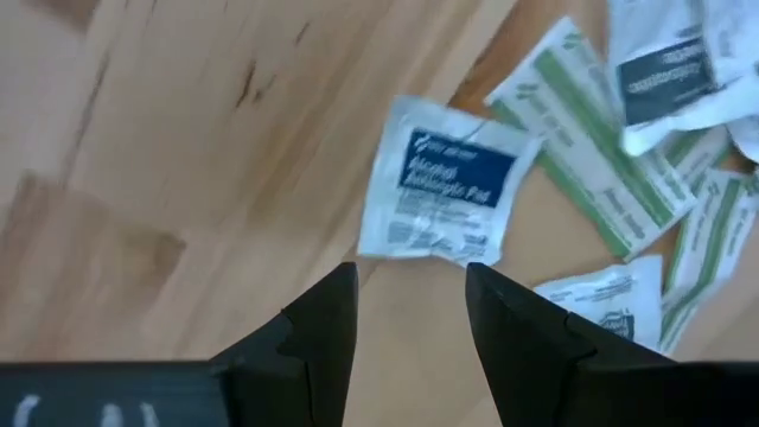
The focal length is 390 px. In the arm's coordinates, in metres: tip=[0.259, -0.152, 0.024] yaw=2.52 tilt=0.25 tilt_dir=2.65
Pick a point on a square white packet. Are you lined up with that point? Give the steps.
Square white packet: at (440, 196)
Where the gripper would land: (399, 259)
Gap right in the image ≈ 0.012 m
Gap up in the image ≈ 0.021 m
Image right, in the arm's axes = (cos(yaw), sin(yaw)) = (cos(2.52), sin(2.52)) = (-0.813, 0.582)
Image up, in the arm's axes = (-sin(yaw), cos(yaw)) = (-0.582, -0.813)
Move = gap right × image right + gap up × image up = 0.012 × (-0.813, 0.582) + 0.021 × (-0.582, -0.813) = (-0.022, -0.010) m
Goal = tip + move = (0.259, -0.152) + (-0.022, -0.010) = (0.237, -0.162) m
Distance to move = √((-0.022)² + (-0.010)²) = 0.024 m
Lined up (within 0.02 m)? 0.024 ≥ 0.02, so no
